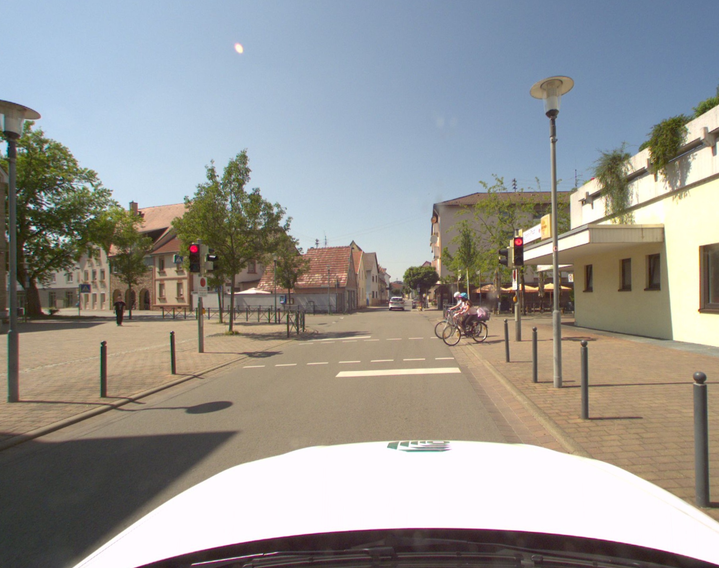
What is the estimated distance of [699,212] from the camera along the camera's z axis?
8057 millimetres

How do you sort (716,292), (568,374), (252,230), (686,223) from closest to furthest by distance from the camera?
(568,374) → (716,292) → (686,223) → (252,230)

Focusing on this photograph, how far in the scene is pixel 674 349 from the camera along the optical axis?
752 centimetres

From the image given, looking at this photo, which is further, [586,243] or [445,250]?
[445,250]

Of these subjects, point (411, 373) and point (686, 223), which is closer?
point (411, 373)

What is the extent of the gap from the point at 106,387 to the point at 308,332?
1112cm

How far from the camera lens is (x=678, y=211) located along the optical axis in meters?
8.78

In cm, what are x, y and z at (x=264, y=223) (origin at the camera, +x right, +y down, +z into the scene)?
(-421, -274, 1867)

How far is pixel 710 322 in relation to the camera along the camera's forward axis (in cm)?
772

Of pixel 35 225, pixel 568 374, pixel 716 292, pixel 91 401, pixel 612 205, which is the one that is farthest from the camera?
pixel 35 225

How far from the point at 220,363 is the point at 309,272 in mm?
31989

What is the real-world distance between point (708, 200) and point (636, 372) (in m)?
5.15

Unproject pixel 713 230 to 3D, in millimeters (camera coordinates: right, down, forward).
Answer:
(8040, -1223, 7694)

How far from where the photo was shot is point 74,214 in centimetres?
3606

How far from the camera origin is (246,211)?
1620 cm

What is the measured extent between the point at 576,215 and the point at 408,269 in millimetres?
29398

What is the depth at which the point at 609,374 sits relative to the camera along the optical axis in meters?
5.78

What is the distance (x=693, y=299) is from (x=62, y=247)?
4461 cm

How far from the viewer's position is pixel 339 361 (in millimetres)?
9119

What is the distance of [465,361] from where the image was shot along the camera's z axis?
326 inches

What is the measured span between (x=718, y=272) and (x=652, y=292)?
1575 millimetres

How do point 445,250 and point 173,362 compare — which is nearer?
point 173,362

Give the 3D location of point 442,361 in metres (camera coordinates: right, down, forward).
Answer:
(1.87, 1.70, 8.26)
